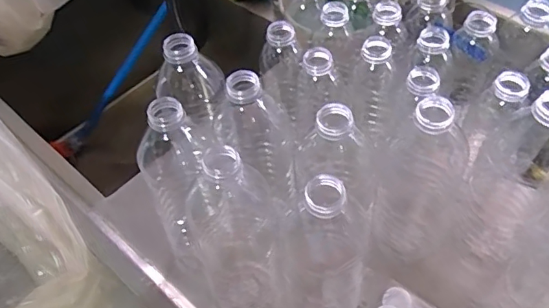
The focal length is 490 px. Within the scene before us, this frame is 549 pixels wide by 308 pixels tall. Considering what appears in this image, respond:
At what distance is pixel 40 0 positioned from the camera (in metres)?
0.91

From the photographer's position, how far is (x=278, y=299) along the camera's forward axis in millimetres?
573

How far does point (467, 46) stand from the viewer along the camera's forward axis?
55.9 centimetres

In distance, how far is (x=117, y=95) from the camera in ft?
4.12

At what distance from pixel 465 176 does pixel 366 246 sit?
0.472 ft

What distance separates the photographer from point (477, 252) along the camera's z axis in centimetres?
57.6

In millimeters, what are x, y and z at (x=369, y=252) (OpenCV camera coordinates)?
(118, 121, 599)

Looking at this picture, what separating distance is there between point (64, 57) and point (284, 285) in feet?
2.85

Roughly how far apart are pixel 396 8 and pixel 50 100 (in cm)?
99.2

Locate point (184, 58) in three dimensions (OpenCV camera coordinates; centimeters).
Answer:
(-9.1, -9.6, 49.0)

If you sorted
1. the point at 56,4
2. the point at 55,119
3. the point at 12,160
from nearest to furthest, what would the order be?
the point at 12,160 → the point at 56,4 → the point at 55,119

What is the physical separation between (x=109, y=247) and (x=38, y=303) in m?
0.12

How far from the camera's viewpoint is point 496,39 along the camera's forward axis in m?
0.57

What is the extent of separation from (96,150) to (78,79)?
18.5 centimetres

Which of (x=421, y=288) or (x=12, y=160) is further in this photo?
(x=12, y=160)

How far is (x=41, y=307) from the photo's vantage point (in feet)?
2.06

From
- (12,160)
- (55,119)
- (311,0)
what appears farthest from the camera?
(55,119)

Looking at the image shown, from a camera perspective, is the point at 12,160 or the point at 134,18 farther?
the point at 134,18

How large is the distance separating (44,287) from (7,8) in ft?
1.74

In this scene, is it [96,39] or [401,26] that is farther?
[96,39]

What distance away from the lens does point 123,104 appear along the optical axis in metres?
1.26

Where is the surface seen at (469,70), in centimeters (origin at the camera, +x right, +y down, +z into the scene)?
(23.5, -10.0, 58.6)

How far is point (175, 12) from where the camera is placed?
3.325ft
